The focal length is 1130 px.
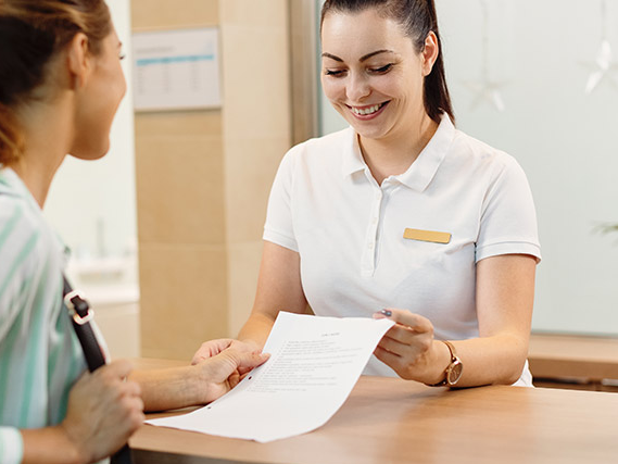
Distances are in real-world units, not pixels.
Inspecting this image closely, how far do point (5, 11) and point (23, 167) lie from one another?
20 cm

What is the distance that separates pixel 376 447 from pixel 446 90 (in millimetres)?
1073

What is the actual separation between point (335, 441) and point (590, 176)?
2388 mm

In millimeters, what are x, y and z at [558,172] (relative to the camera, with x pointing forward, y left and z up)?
(3788, -844, 202)

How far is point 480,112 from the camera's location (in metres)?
3.92

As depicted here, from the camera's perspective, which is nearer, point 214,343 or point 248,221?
point 214,343

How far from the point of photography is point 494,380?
6.49ft

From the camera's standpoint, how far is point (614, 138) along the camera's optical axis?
3.68 metres

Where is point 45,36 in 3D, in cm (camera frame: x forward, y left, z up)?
(145, 33, 25)

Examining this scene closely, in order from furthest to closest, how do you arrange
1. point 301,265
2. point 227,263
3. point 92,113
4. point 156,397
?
point 227,263 → point 301,265 → point 156,397 → point 92,113

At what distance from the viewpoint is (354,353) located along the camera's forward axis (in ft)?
5.80

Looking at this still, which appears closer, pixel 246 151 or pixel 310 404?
pixel 310 404

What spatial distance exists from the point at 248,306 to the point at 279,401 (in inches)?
90.7

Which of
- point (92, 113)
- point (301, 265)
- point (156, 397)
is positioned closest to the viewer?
point (92, 113)

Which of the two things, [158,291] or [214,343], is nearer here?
[214,343]

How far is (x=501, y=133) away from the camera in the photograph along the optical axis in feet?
12.8

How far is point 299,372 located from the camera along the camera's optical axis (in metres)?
1.85

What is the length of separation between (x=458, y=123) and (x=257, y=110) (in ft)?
2.39

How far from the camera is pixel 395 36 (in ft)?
7.29

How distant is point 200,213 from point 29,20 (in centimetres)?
258

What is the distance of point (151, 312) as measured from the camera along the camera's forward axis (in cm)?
416

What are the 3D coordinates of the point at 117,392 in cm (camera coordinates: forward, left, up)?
(146, 24, -20)

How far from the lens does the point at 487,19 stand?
12.7 feet
